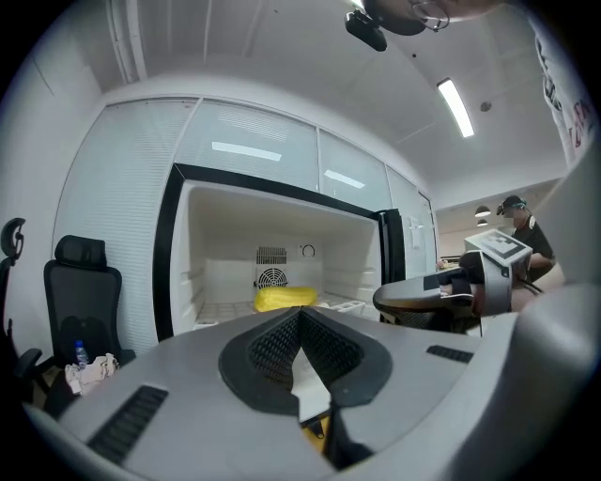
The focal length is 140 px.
The distance between the lens and the corn at [285, 299] is 229 millimetres.
The range from the camera to the spot at [386, 271] is 284 millimetres.
In this image, the depth of the spot at [347, 291] is roughly 360 millimetres.
In camera coordinates, the spot at [183, 277] has a depth of 138 millimetres.
